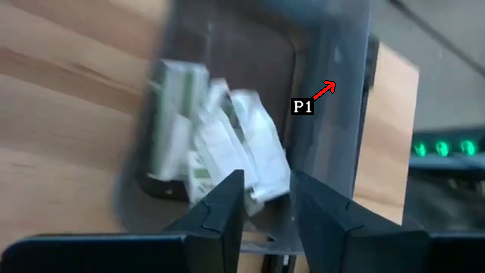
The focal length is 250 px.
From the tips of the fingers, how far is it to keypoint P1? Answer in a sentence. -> That's about 0.146 m.
